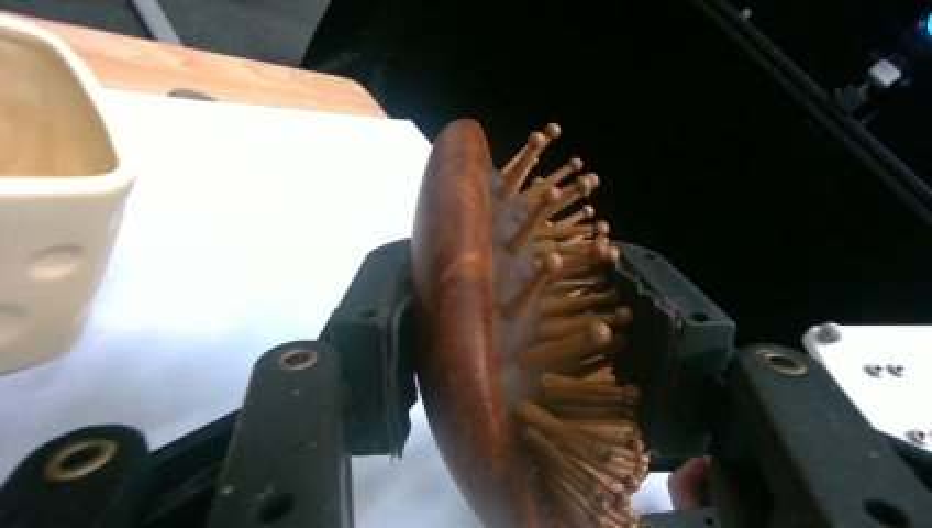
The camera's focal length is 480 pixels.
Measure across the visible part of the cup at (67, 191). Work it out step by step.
Physical size ≈ 11.9 cm
Edges: (67, 47), (67, 348)
Size in the image = 348 - 47 = 301 px
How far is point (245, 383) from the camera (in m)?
0.25
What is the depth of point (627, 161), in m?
1.09
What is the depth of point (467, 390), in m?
0.07
